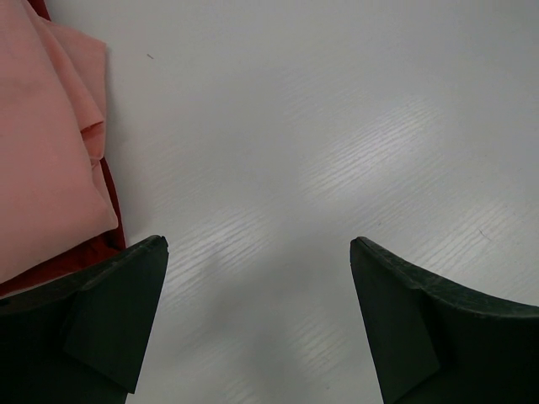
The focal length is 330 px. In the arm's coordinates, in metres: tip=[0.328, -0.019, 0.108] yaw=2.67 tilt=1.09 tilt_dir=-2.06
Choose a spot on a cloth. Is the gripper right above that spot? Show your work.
Cloth: at (55, 204)
Going straight down, the gripper lands at: (262, 254)
Gap right in the image ≈ -0.118 m
Gap up in the image ≈ 0.026 m
Image right, in the arm's axes = (cos(yaw), sin(yaw)) = (cos(2.67), sin(2.67)) = (-0.891, 0.454)
Image up, in the arm's axes = (-sin(yaw), cos(yaw)) = (-0.454, -0.891)
Move = gap right · image right + gap up · image up = -0.118 · (-0.891, 0.454) + 0.026 · (-0.454, -0.891) = (0.093, -0.077) m
Goal = tip + move = (0.328, -0.019) + (0.093, -0.077) = (0.421, -0.096) m
Length of the move = √(0.093² + (-0.077)²) = 0.121 m
Lined up (within 0.02 m)? 0.121 ≥ 0.02, so no
